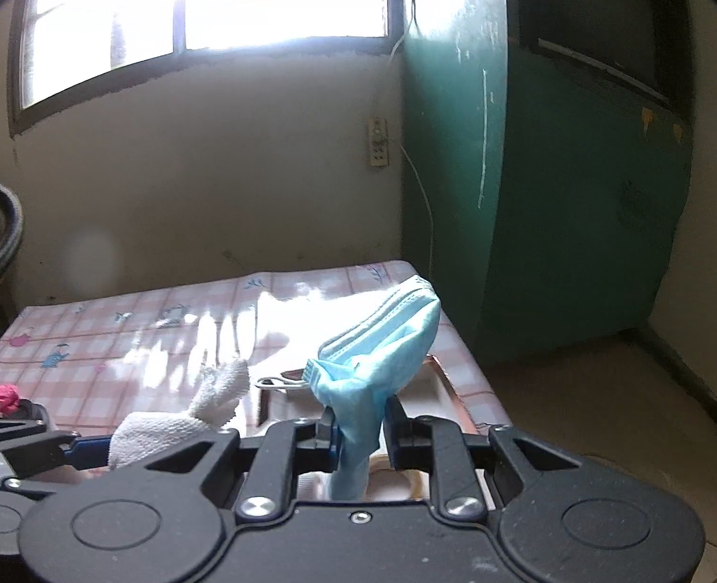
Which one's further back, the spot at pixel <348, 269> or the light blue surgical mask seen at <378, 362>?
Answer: the spot at pixel <348, 269>
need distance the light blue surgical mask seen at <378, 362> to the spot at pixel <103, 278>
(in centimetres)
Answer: 131.8 cm
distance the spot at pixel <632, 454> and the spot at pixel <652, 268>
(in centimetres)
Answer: 56.3 cm
